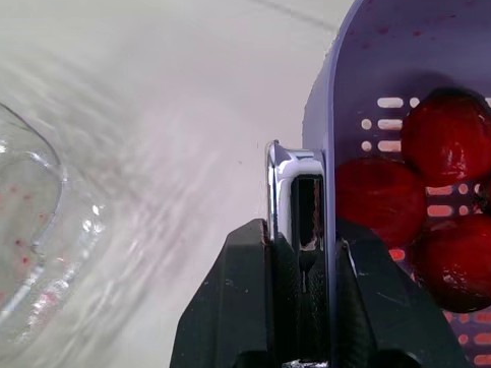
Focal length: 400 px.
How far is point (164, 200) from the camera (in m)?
0.271
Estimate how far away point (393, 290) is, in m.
0.065
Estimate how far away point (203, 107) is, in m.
0.290
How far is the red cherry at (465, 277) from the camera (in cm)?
11.9
